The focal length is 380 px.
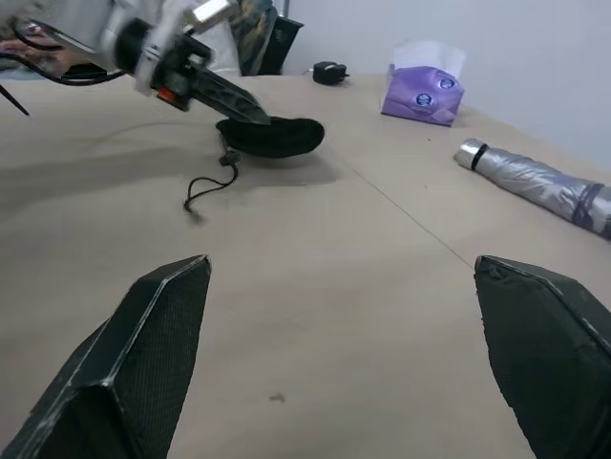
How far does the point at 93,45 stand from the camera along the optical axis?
0.301 meters

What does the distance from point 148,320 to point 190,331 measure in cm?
2.1

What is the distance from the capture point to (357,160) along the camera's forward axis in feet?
1.557

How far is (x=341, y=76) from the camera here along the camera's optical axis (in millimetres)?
717

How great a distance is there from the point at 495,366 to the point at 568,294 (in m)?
0.027

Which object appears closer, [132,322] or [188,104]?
[132,322]

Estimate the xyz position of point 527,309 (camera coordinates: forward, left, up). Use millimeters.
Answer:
(76, -46, -16)

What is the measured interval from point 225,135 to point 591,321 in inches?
15.18

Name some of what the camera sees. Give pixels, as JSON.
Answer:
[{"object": "pouch", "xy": [271, 136]}]

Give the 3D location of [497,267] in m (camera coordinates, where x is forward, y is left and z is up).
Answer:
(0.089, -0.046, -0.009)

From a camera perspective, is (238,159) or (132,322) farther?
(238,159)

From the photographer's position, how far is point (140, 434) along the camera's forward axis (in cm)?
6.2

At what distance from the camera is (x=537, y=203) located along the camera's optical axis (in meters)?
0.437

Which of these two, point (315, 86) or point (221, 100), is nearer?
point (221, 100)

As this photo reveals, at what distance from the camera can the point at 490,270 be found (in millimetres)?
93

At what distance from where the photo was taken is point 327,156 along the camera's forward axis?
46.9 centimetres

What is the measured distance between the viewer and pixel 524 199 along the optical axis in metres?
0.446

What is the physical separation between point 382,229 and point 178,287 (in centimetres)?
29.9
